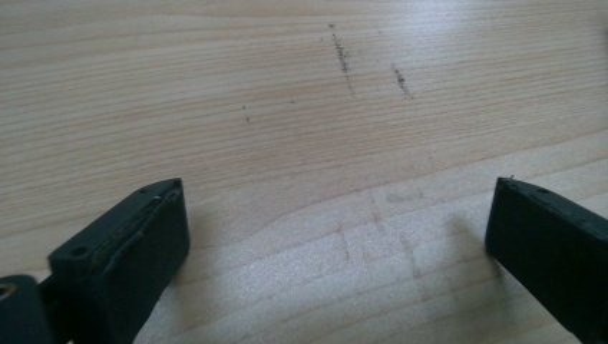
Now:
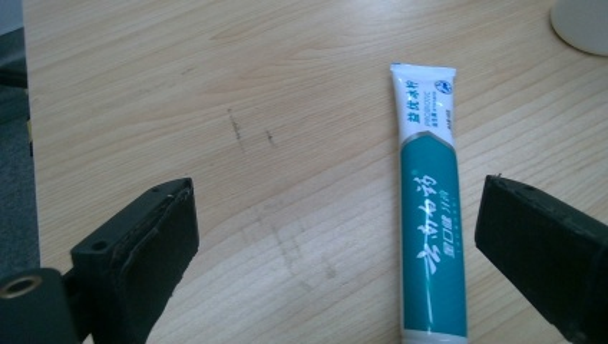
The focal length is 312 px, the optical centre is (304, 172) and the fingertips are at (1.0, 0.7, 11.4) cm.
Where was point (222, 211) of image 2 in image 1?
[306, 187]
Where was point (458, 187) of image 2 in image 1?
out of view
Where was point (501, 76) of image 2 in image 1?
out of view
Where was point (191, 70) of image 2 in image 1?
out of view
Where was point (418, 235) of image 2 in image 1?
out of view
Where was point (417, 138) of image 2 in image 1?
out of view
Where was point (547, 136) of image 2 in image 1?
out of view
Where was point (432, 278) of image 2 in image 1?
out of view
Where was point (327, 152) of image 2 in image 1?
[505, 125]
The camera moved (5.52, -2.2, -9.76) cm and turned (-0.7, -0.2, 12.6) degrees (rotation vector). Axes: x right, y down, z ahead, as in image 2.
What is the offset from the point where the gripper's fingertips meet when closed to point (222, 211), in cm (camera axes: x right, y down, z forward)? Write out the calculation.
Match in image 1: (306, 187)
Lens distortion: small
Without the rotation = (306, 187) rotated by (0.7, 0.2, -12.6) degrees = (310, 182)
Parallax in x = 310 - 222 = 88 px
Pixels from centre = 310 - 304 = 6 px
Depth = (focal length * move right - pixels from centre * move ahead) / parallax = (312 * 5.52 - 6 * (-9.76)) / 88 = (1722.24 - (-58.56)) / 88 = 1780.8 / 88 = 20.2 cm
Right of the camera = (x - centre x) * depth / focal length = (222 - 304) * 20.2 / 312 = -5.3 cm
Down from the camera = (y - centre y) * depth / focal length = (211 - 172) * 20.2 / 312 = 2.5 cm
From the fingertips = (right, down, depth) - fingertips = (-5.3, 2.5, 20.2) - (1.0, 0.7, 11.4) = (-6.3, 1.8, 8.8) cm
Between the fingers? no
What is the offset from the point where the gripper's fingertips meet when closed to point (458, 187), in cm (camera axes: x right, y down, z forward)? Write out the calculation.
Match in image 1: out of view, so can't triangulate
Depth ≈ 18.0 cm
Right of the camera = (x - centre x) * depth / focal length = (458 - 304) * 18.0 / 312 = 8.9 cm
Down from the camera = (y - centre y) * depth / focal length = (187 - 172) * 18.0 / 312 = 0.9 cm
From the fingertips = (right, down, depth) - fingertips = (8.9, 0.9, 18.0) - (1.0, 0.7, 11.4) = (7.9, 0.2, 6.6) cm
Between the fingers? no
